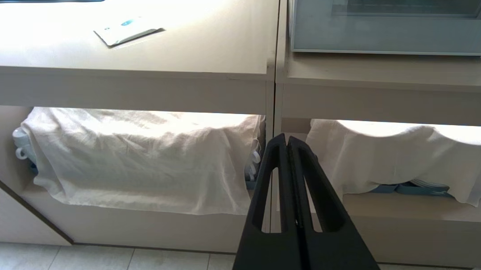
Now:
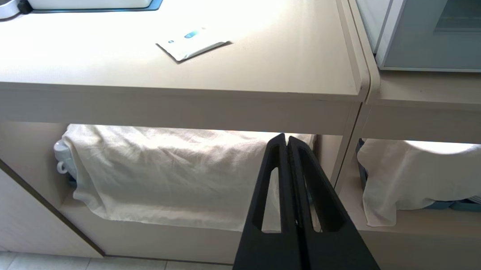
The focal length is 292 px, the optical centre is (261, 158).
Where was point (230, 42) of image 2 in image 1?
[162, 29]
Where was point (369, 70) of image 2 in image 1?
[276, 50]
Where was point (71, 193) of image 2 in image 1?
[32, 179]
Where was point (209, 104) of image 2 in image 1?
[135, 85]
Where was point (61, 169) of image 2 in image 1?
[21, 155]
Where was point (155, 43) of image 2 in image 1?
[93, 31]
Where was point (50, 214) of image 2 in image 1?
[12, 199]
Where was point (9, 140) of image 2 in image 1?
out of view
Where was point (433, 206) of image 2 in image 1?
[378, 190]
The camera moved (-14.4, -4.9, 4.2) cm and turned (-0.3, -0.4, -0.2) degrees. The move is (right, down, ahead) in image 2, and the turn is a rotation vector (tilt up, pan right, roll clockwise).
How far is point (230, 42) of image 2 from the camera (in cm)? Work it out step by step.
In image 1: (162, 29)
Lens distortion: small
Corrected for the turn = (162, 29) rotated by (0.3, 0.4, 0.2) degrees = (164, 27)
Parallax in x = 164 − 230 = -66 px
Pixels from centre = 164 − 261 = -97 px
Depth = (focal length × move right − pixels from centre × move ahead) / parallax = (292 × (-14.4) − (-97) × 4.2) / (-66) = (-4204.8 − (-407.4)) / (-66) = -3797.4 / (-66) = 57.5 cm
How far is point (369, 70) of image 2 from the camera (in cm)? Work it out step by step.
In image 1: (276, 50)
Lens distortion: small
Corrected for the turn = (276, 50) rotated by (0.3, 0.4, 0.2) degrees = (278, 48)
Parallax in x = 278 − 369 = -91 px
Pixels from centre = 278 − 261 = 17 px
Depth = (focal length × move right − pixels from centre × move ahead) / parallax = (292 × (-14.4) − 17 × 4.2) / (-91) = (-4204.8 − 71.4) / (-91) = -4276.2 / (-91) = 47.0 cm
